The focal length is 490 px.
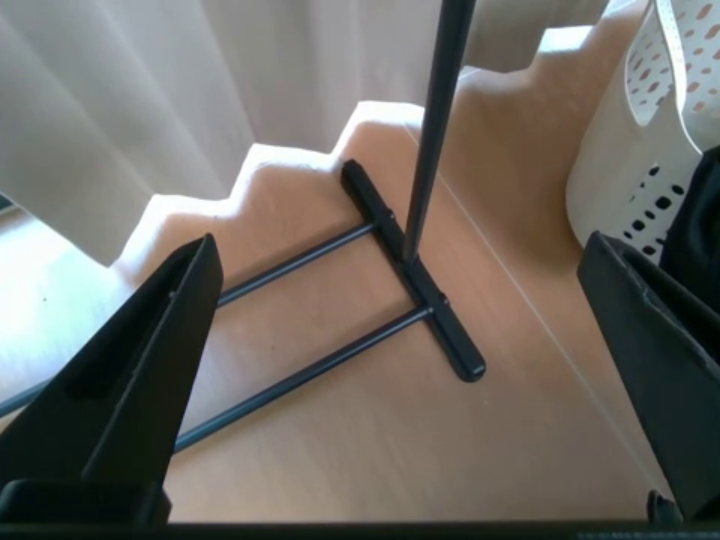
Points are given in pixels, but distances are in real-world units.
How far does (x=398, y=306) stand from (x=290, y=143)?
1.065 ft

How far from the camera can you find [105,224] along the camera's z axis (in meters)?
0.703

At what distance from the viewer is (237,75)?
689mm

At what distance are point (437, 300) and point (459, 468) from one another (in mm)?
236

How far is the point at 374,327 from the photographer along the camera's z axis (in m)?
0.739

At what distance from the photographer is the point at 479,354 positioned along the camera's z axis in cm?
70.0

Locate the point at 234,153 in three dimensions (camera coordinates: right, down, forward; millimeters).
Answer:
(-196, -183, 769)

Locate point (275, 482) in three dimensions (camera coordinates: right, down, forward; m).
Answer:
(-0.113, 0.285, 0.655)

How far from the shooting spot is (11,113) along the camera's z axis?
52.6 cm

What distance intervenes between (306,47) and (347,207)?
26.8 centimetres

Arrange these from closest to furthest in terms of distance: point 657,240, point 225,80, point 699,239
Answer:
point 699,239 < point 657,240 < point 225,80

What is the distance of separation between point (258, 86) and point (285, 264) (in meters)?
0.266

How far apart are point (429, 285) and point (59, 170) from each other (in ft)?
1.688

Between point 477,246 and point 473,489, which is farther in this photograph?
point 477,246

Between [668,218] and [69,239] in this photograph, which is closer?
[668,218]

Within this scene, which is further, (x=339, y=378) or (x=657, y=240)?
(x=339, y=378)

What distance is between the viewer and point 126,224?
743mm

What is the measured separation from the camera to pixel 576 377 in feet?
2.316

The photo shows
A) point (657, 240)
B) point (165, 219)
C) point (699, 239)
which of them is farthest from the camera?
point (165, 219)

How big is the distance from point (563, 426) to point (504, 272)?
9.55 inches

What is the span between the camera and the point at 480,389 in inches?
27.66

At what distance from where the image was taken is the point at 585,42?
3.111ft

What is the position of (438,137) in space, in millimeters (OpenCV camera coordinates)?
(75, -126, 462)
